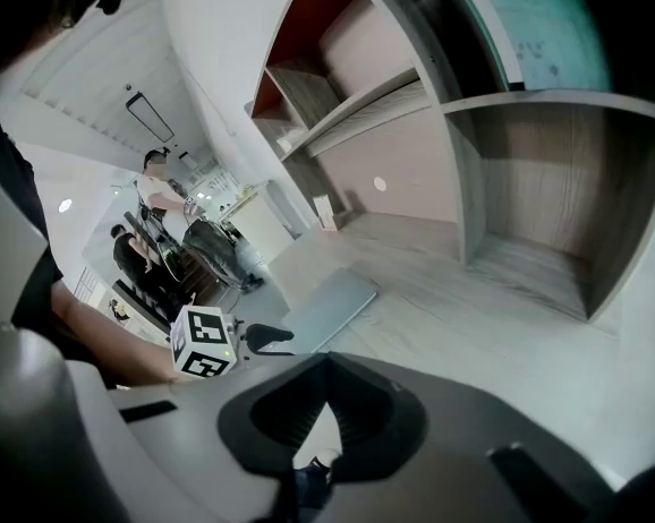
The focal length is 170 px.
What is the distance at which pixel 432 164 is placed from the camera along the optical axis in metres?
0.326

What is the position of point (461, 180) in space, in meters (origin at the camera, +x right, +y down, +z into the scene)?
(0.191, -0.118, 0.195)

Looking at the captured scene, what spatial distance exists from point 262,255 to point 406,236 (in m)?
1.149

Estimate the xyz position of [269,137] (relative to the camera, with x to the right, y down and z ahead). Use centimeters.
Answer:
(-22.9, -49.4, 57.7)

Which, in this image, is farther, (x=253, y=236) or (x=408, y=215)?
(x=253, y=236)

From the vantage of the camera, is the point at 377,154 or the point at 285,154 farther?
the point at 285,154

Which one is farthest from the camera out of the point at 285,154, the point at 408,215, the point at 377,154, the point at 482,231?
the point at 285,154

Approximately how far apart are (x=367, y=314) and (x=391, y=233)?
268 millimetres

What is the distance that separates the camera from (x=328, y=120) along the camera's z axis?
11.63 inches

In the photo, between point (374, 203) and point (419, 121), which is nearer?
point (419, 121)

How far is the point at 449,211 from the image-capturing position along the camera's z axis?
371 millimetres

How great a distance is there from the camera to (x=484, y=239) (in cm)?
29.4

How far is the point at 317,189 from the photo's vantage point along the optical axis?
0.738 m

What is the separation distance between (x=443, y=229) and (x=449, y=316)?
245 millimetres

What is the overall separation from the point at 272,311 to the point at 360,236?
1.114m

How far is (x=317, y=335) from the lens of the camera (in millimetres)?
344

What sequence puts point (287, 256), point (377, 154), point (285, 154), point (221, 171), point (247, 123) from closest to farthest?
point (377, 154)
point (285, 154)
point (287, 256)
point (247, 123)
point (221, 171)

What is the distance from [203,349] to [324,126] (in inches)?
18.84

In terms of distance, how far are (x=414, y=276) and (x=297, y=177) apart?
0.607m

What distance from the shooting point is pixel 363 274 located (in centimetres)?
42.3

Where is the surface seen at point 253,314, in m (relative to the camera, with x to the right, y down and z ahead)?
(-0.698, 0.491, 1.483)

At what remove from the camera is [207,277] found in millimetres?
2808

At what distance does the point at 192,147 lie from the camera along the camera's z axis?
2904 millimetres
